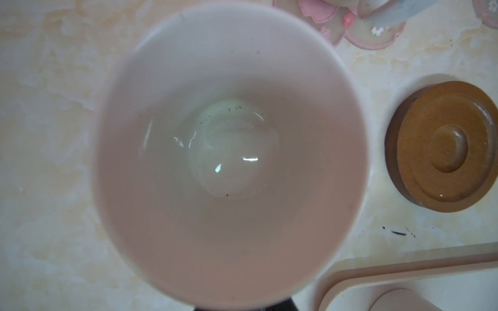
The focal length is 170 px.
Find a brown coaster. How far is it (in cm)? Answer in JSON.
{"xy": [441, 148], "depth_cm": 15.9}
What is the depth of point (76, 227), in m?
0.138
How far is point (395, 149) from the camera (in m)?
0.150
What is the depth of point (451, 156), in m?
0.160
